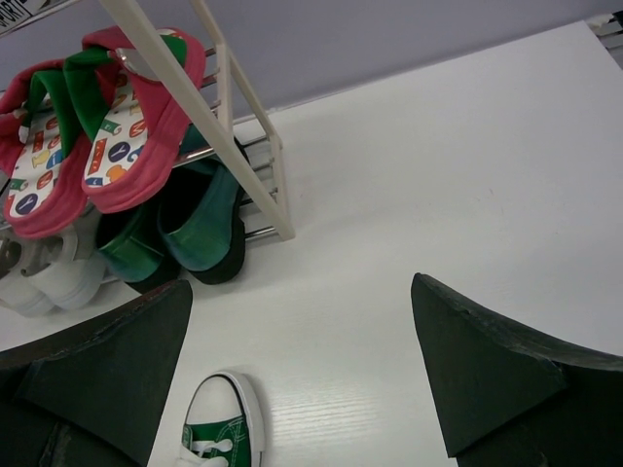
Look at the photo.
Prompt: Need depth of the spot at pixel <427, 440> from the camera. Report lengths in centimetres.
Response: Around 36.8 centimetres.

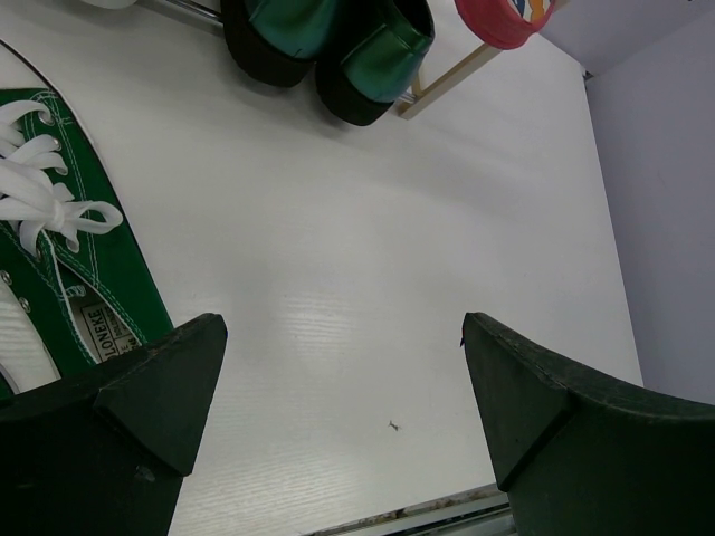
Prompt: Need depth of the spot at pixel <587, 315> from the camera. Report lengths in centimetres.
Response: Around 65.3 centimetres.

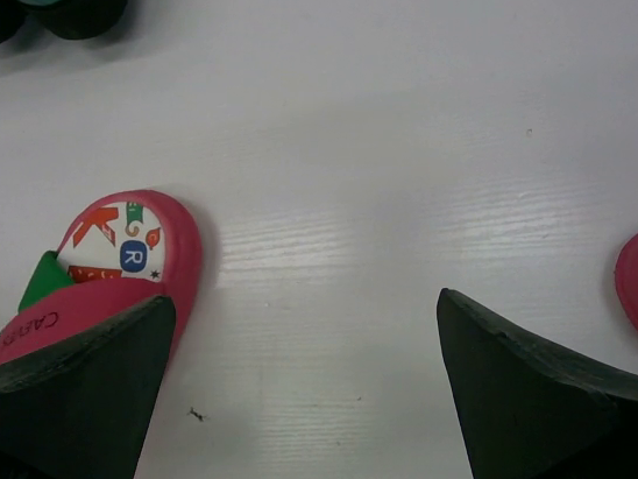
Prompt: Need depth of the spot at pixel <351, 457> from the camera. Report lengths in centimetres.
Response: Around 29.2 centimetres.

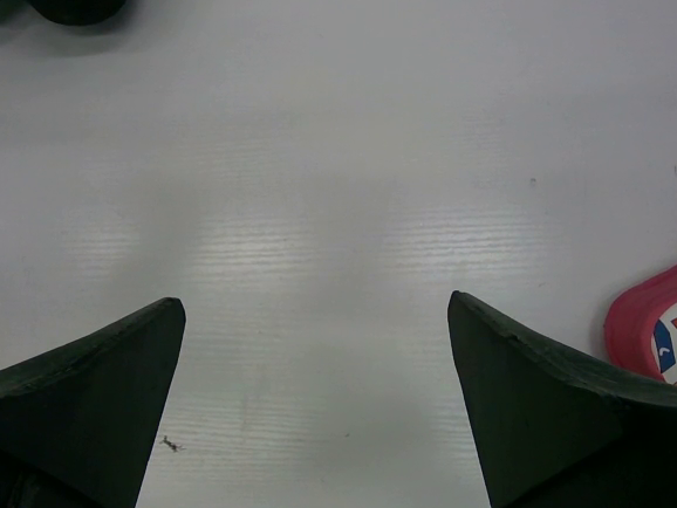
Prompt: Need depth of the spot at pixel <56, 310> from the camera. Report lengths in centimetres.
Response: Around 31.2 centimetres.

